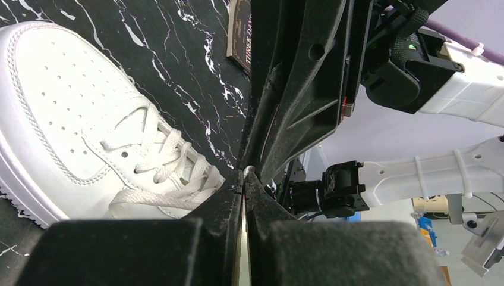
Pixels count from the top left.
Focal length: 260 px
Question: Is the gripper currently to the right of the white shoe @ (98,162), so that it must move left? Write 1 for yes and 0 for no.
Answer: 1

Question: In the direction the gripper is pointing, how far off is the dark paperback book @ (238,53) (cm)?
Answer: 32.1

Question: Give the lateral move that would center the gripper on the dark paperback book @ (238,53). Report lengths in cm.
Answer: 1.3 left

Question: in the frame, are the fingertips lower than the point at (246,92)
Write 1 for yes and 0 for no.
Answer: 1

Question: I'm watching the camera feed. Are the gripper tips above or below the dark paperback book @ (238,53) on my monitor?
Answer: below

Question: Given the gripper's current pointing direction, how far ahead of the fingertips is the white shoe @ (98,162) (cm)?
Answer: 1.1

